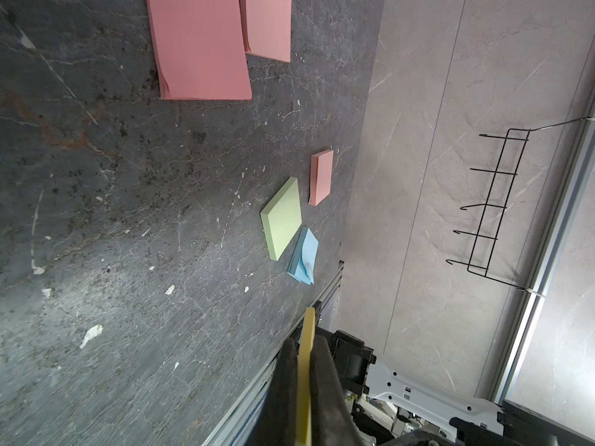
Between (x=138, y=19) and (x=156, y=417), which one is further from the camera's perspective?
(x=156, y=417)

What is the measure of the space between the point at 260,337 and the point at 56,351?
0.254m

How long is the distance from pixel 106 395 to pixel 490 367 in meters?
0.861

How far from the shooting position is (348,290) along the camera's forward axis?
2.709 ft

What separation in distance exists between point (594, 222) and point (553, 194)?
9.1 centimetres

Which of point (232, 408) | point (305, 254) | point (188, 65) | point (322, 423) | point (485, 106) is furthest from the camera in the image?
point (485, 106)

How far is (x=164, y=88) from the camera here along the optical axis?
0.150m

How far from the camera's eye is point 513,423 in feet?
1.116

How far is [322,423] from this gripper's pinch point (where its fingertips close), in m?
0.033

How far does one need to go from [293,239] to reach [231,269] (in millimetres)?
143

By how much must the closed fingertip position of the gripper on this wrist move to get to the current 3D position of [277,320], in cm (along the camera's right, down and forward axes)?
(-3.4, 9.9, 31.1)

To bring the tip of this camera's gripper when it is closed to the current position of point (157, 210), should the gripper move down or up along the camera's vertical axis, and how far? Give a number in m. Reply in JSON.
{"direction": "up", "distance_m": 0.055}

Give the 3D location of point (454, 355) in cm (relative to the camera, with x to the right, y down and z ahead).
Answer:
(44.7, 35.2, 71.2)

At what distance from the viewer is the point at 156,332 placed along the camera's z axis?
194mm

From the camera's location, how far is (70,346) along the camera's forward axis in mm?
143

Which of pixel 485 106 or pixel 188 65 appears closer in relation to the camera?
pixel 188 65

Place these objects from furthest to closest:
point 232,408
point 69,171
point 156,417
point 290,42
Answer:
point 232,408, point 290,42, point 156,417, point 69,171

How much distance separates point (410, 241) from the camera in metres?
0.709

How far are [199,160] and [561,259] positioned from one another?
0.791 meters

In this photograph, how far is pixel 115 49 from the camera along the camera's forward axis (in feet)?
0.417

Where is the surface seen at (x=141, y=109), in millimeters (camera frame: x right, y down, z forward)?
(-91, -62, 146)

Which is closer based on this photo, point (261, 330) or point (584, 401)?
point (261, 330)

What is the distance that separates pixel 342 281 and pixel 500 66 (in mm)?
672

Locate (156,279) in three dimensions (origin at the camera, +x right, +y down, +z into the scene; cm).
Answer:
(-10.1, 3.7, 18.3)

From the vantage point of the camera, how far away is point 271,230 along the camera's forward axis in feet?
0.986

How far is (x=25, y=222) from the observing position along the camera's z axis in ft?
0.374

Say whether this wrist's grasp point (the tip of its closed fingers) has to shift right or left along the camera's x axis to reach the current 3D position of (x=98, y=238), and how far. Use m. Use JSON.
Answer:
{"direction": "left", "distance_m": 0.113}
